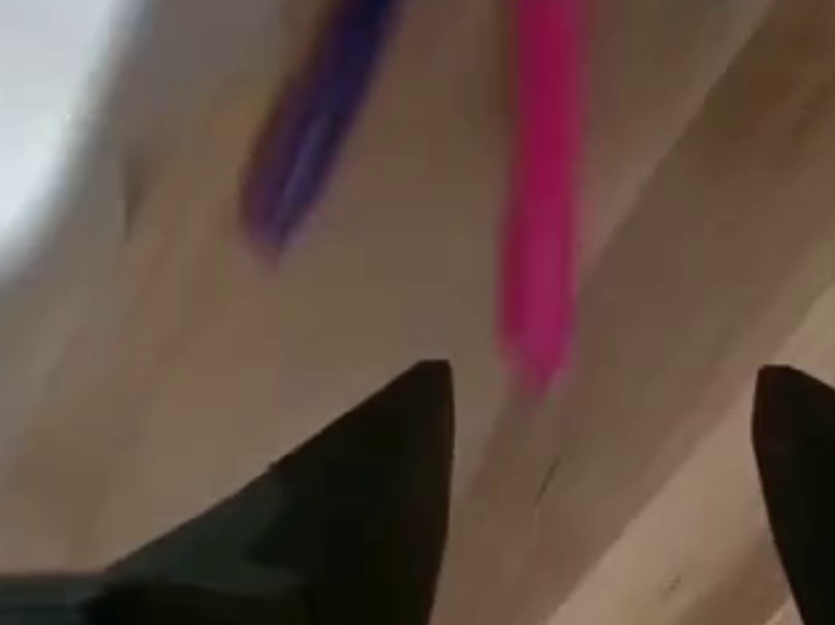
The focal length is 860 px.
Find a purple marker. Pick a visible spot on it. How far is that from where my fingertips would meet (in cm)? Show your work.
Where the fingertips would meet: at (621, 410), depth ≈ 11.0 cm
Purple marker: at (344, 27), depth ≈ 16.5 cm
Ahead = object depth − fingertip depth = 16.5 − 11.0 = 5.5 cm
Right of the fingertips ≈ -4.8 cm
Down from the fingertips ≈ -6.3 cm
Straight-line distance = √(ahead² + right² + down²) = √(5.5² + (-4.8)² + (-6.3)²) = 9.6 cm
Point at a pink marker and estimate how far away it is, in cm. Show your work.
Pixel: (546, 147)
Opposite edges: (515, 151), (579, 154)
Size in pixels = √((579 − 515)² + (154 − 151)²) = 64 px
True size ≈ 1.3 cm
Depth = focal length × true size ÷ size in pixels = 860 × 1.3 ÷ 64 = 17.5 cm
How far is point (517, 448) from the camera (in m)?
0.20
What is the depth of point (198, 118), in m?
0.17
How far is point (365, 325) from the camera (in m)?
0.19
